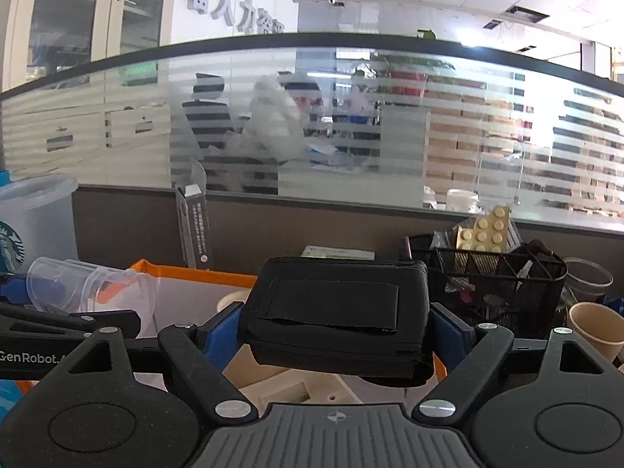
toward the black wallet, the camera-relative depth direction for the tan paper cup: closer
Since the black wallet won't move, the tan paper cup must go to the left in the image to meet it.
